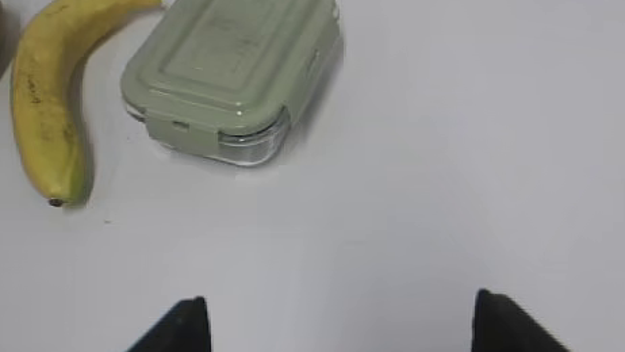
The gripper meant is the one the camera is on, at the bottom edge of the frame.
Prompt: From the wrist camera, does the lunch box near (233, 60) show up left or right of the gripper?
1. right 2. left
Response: 2

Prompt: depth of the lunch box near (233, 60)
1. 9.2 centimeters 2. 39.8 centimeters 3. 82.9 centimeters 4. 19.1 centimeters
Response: 2

